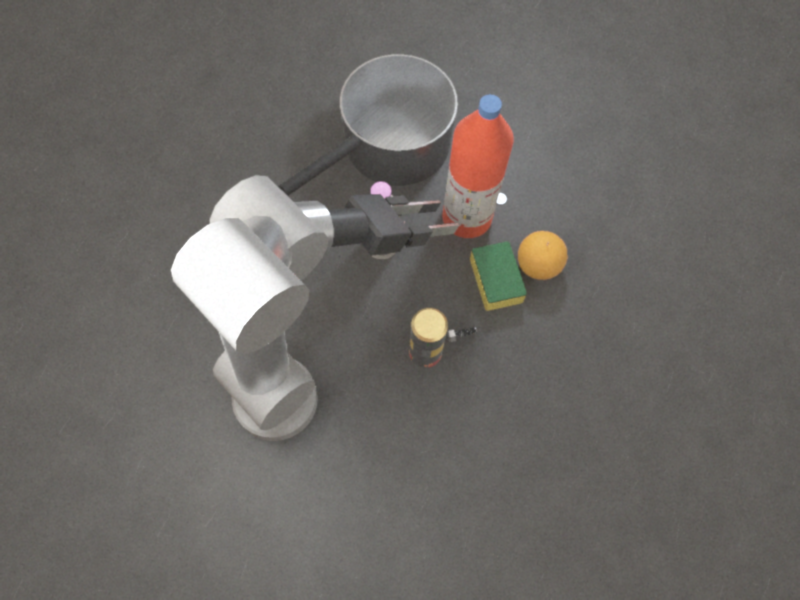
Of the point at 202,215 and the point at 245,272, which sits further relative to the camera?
the point at 202,215

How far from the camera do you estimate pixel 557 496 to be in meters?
1.07

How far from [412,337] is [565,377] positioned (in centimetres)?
27.2

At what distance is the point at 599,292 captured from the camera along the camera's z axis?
3.953ft

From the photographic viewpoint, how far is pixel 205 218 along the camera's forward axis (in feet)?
4.09

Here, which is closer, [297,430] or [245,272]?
[245,272]

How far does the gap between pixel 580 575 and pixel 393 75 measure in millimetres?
891

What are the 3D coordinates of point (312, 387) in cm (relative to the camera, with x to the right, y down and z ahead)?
(-12.5, 12.5, 102.0)

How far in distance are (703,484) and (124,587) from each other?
869 millimetres

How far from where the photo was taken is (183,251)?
2.373ft

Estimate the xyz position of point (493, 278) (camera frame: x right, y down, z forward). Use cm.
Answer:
(15.4, -3.5, 117.0)

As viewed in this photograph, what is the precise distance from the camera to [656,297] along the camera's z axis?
1.20 metres

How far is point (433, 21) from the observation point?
1.43 meters

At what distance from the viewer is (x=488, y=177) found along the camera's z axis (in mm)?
1063

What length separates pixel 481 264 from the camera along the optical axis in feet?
3.87

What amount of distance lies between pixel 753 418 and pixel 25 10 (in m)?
1.54

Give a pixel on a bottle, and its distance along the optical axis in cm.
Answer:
[477,168], 104.0 cm

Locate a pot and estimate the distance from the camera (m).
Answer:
[391,119], 1.330 m

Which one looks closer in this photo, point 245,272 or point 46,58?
point 245,272
